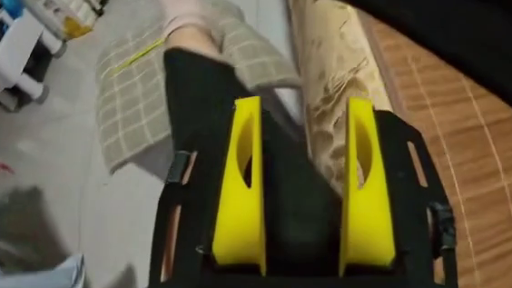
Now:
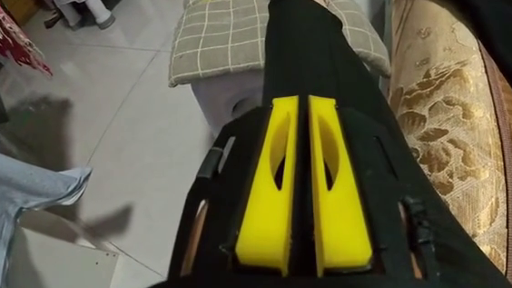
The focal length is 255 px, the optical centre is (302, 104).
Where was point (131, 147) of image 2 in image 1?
[103, 211]
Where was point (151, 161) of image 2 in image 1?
[124, 218]
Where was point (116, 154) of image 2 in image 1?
[94, 222]
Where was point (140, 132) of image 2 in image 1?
[106, 194]
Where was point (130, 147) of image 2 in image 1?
[102, 212]
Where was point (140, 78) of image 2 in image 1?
[88, 142]
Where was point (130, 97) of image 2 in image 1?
[86, 164]
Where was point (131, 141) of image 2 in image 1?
[101, 205]
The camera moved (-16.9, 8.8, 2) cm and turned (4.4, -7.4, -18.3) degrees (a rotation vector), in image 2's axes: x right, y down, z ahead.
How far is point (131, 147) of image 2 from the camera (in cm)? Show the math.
Same point in image 1: (103, 211)
Lens distortion: too large to triangulate
Depth: about 106.6 cm
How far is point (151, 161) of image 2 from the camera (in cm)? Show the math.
Same point in image 1: (124, 218)
Lens distortion: too large to triangulate
Depth: about 102.9 cm
